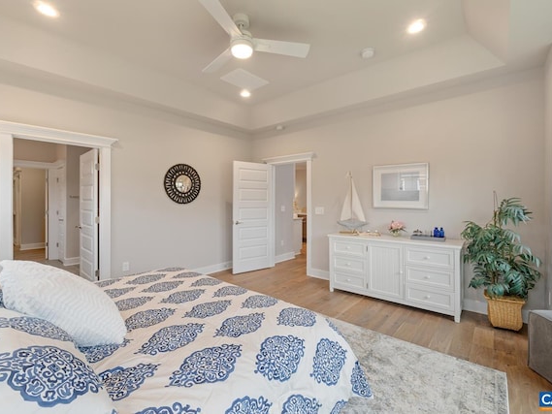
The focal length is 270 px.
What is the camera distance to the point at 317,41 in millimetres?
3075

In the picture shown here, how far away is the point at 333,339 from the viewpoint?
1551 millimetres

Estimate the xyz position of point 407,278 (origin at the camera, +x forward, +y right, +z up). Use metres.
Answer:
(3.30, 1.59, -0.86)

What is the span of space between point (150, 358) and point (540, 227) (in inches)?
150

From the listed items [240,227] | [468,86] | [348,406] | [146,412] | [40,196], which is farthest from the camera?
[40,196]

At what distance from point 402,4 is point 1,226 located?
463 cm

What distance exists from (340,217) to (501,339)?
2377mm

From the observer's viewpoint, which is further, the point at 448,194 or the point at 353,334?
the point at 448,194

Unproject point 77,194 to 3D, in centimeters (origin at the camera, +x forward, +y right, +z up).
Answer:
(566, -413, 26)

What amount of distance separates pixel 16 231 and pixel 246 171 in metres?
6.59

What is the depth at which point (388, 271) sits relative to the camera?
3.46m

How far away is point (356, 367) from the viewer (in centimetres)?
170

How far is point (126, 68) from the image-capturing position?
11.7 ft

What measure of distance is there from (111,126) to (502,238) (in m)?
4.83

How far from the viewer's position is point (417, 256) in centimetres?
323

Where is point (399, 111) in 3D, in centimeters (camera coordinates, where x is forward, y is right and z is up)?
(380, 171, 133)

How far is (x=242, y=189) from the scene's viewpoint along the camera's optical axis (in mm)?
4915

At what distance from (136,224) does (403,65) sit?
4.21 meters

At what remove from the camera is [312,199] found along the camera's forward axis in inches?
187

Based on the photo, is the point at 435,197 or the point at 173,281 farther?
the point at 435,197

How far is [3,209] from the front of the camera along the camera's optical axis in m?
2.95

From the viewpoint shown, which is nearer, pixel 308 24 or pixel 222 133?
pixel 308 24

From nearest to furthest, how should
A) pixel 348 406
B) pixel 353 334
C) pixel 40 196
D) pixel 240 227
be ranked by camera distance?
pixel 348 406 < pixel 353 334 < pixel 240 227 < pixel 40 196
